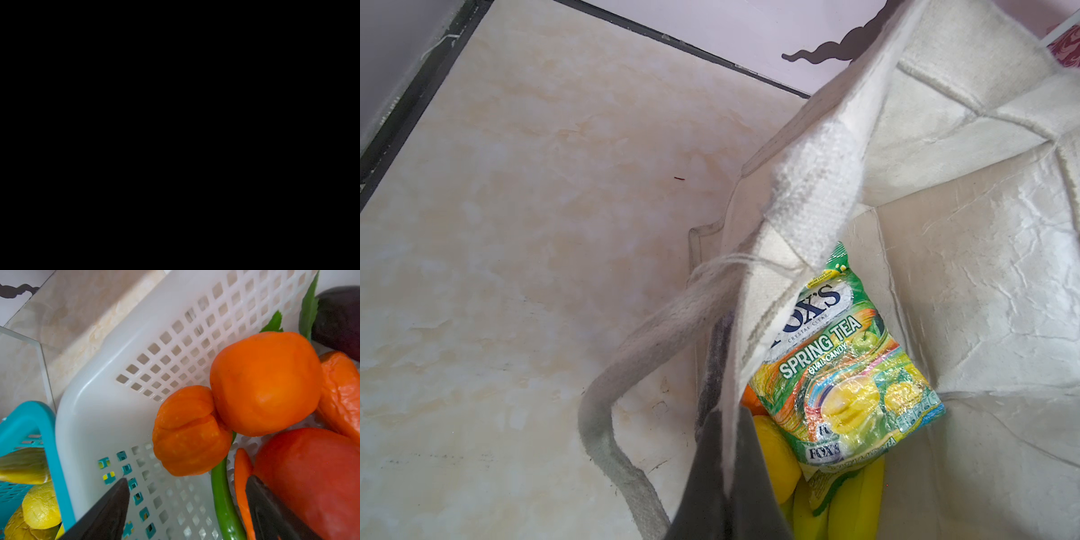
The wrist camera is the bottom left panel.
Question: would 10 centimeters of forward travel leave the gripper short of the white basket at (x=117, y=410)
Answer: nope

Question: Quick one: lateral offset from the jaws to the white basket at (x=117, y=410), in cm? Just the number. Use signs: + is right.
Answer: -5.4

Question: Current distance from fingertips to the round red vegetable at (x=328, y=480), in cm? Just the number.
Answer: 7.7

